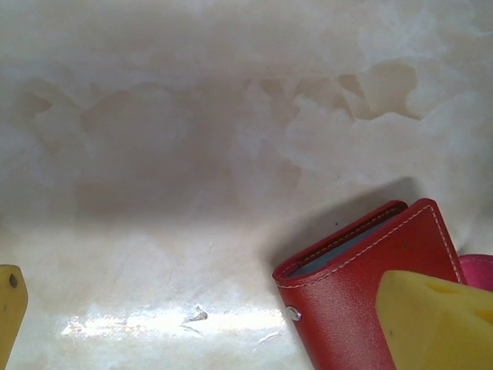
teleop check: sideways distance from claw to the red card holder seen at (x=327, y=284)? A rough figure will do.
5 cm right
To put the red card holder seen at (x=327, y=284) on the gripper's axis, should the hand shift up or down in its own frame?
down
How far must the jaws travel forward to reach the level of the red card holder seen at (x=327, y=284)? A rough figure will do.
about 3 cm
